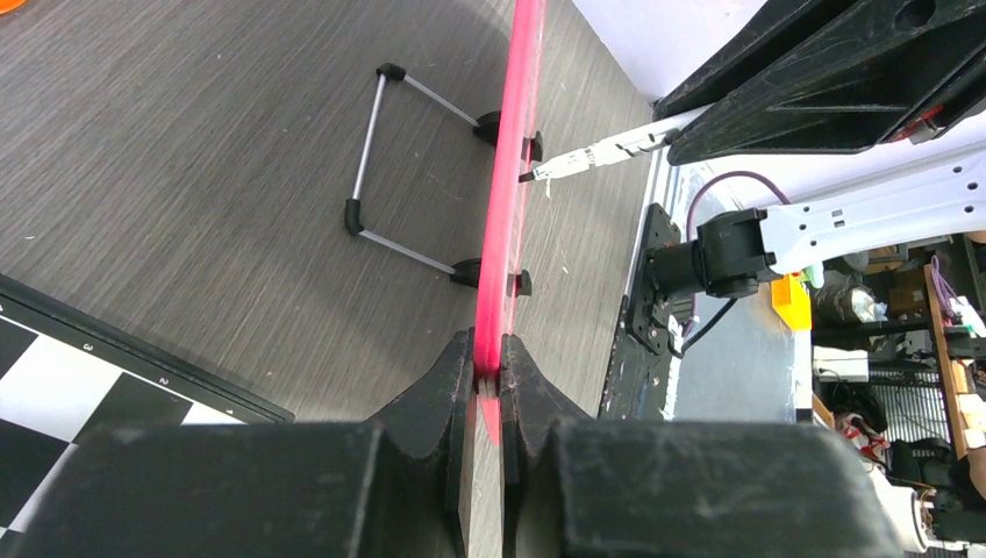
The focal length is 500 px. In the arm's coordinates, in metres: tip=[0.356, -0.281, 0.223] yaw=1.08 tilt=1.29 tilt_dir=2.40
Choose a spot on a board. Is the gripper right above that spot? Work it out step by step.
Board: at (91, 383)
Where the gripper would land: (264, 397)
Offset right in the picture ≈ -0.085 m
Offset up in the picture ≈ -0.001 m
Picture right, in the arm's axes = (cos(yaw), sin(yaw)) = (cos(1.08), sin(1.08)) = (0.471, 0.882)
Picture up, in the arm's axes = (-sin(yaw), cos(yaw)) = (-0.882, 0.471)
Move = offset right × picture right + offset up × picture up = -0.085 × (0.471, 0.882) + (-0.001) × (-0.882, 0.471) = (-0.039, -0.075) m
New position = tip + move = (0.356, -0.281) + (-0.039, -0.075) = (0.317, -0.356) m
Length of the move = √((-0.039)² + (-0.075)²) = 0.085 m
Lined up (within 0.02 m)? 0.085 ≥ 0.02, so no
